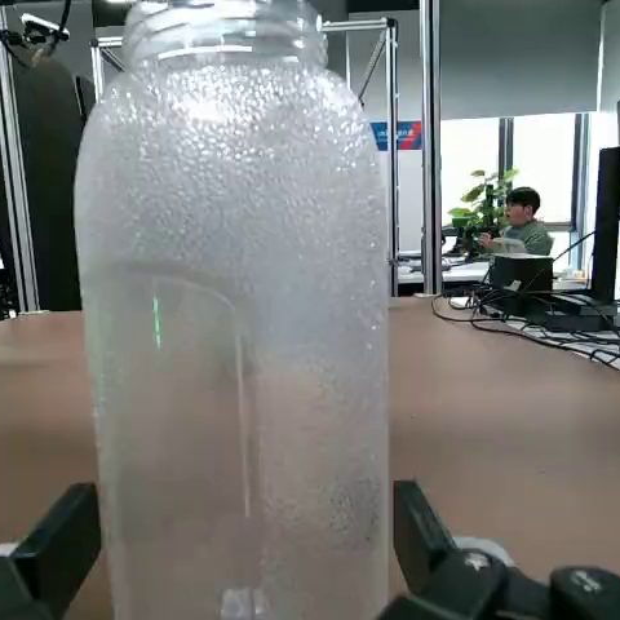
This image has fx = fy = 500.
the bottle at pixel x=231, y=209 distance (gripper tips) - 8.9 cm
